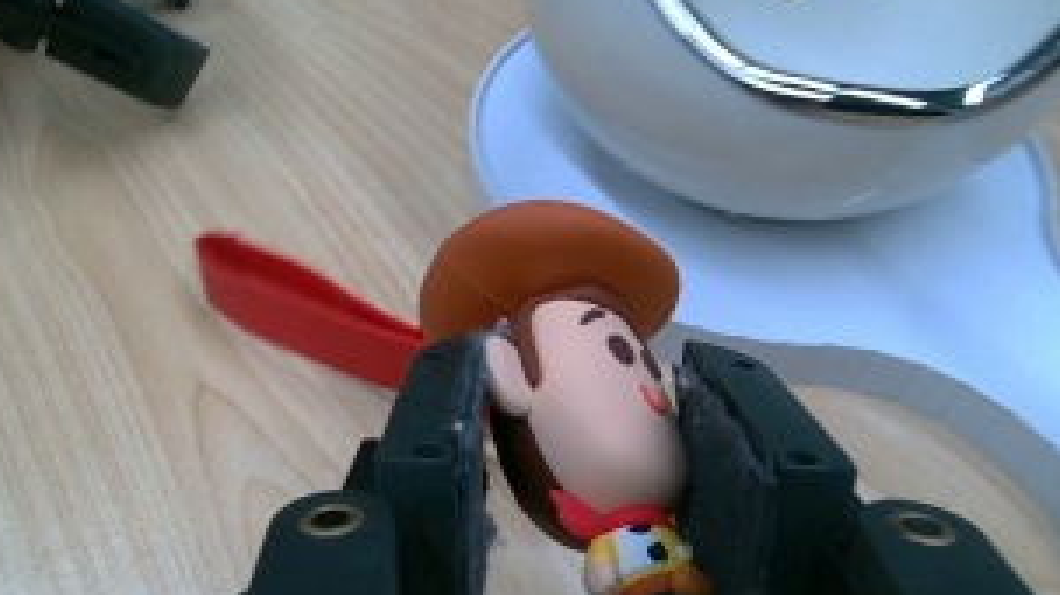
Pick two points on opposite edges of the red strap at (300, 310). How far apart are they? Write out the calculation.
Physical size ≈ 2.1 cm
Opposite edges: (283, 345), (319, 273)
Apparent size = √((319 − 283)² + (345 − 273)²) = 80 px
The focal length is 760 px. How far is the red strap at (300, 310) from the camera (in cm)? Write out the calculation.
Distance from the camera = focal length × physical size / apparent size = 760 × 2.1 / 80 = 19.9 cm
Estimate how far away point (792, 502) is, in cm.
7.2
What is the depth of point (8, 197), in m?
0.222
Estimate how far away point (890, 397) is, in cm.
18.3
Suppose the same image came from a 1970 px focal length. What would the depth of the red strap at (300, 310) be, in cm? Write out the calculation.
Distance from the camera = focal length × physical size / apparent size = 1970 × 2.1 / 80 = 51.7 cm
